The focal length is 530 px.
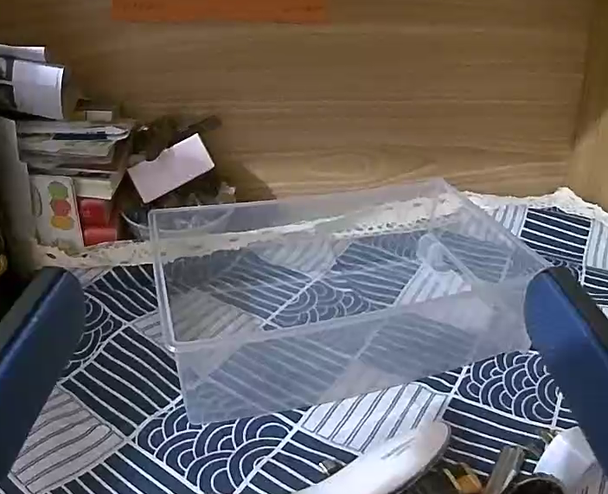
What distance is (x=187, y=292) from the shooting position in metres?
0.435

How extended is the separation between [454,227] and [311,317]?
0.146 m

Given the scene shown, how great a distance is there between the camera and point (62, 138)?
15.11 inches

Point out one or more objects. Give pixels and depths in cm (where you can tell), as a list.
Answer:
- clear plastic box (332, 298)
- blue-and-white patterned cloth (99, 436): 29.9 cm

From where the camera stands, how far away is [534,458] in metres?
0.293

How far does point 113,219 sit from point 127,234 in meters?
0.023

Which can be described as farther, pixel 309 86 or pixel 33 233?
pixel 309 86

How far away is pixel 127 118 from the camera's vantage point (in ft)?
1.481

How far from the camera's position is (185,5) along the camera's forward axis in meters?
0.446

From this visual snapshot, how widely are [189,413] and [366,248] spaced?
0.252 metres

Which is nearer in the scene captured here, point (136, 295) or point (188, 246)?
point (136, 295)

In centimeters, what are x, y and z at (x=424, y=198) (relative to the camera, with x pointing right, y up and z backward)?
(10.9, 4.2, -47.2)

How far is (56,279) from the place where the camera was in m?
0.101

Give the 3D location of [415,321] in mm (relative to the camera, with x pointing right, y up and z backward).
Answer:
(67, -47, -320)

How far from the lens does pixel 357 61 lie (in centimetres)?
50.2

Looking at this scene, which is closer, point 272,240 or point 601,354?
point 601,354

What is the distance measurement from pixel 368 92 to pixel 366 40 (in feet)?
0.178

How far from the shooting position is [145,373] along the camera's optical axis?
34.8cm
